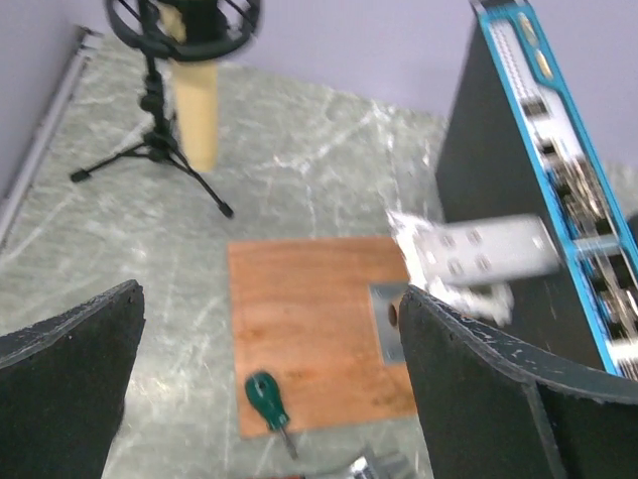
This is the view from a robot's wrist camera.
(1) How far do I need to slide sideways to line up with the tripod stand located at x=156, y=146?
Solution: 5.9 inches to the left
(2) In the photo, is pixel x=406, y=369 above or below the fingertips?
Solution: below
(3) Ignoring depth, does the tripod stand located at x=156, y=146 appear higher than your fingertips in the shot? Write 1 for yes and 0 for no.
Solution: 1
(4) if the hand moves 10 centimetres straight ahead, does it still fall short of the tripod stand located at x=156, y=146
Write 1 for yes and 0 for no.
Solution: 1
